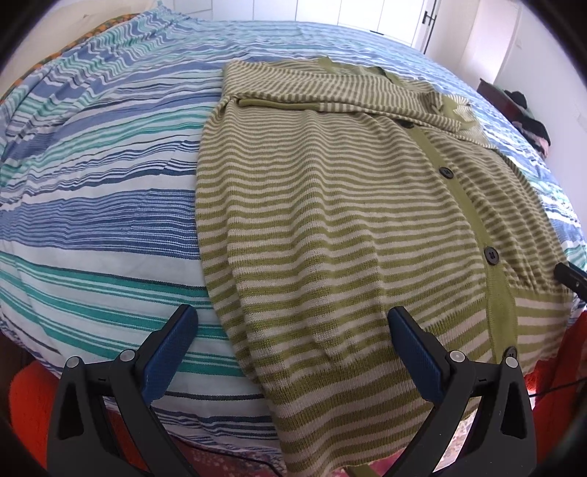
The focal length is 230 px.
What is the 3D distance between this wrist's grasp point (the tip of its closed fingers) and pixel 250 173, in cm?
8.5

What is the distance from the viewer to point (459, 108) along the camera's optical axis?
0.946 ft

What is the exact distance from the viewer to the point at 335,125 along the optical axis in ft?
0.636

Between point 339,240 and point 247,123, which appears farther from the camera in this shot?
point 247,123

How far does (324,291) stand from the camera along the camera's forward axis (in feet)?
0.337

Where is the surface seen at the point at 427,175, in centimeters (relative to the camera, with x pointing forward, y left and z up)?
(16.0, -11.5, 5.6)

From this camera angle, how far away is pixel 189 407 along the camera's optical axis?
3.35 inches

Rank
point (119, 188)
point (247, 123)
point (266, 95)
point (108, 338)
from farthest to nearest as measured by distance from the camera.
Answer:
1. point (266, 95)
2. point (247, 123)
3. point (119, 188)
4. point (108, 338)

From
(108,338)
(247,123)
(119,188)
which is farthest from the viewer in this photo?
(247,123)

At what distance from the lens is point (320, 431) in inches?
3.19

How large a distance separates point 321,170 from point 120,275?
5.59 inches

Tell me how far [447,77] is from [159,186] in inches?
39.54

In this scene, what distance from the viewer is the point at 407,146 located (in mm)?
177

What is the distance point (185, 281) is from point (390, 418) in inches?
5.16

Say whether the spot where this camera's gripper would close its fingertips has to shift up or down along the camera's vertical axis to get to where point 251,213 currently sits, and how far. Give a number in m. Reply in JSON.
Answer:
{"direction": "up", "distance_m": 0.051}

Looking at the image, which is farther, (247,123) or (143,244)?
(247,123)

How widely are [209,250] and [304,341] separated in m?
0.066

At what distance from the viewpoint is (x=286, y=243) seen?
0.118m

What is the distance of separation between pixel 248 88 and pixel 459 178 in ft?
0.822

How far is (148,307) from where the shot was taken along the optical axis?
0.098 meters

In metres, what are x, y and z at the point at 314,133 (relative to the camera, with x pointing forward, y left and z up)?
(0.169, -0.019, 0.089)

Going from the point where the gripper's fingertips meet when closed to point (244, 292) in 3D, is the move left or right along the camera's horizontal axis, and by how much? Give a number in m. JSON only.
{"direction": "left", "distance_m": 0.021}

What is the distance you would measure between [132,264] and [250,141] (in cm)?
12.3

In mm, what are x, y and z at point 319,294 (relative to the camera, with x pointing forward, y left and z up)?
(102, -13, -24)

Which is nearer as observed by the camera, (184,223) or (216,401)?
(216,401)

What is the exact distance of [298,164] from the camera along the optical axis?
0.150m

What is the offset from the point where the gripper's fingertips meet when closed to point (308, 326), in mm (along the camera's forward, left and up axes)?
(-33, -8, -3)
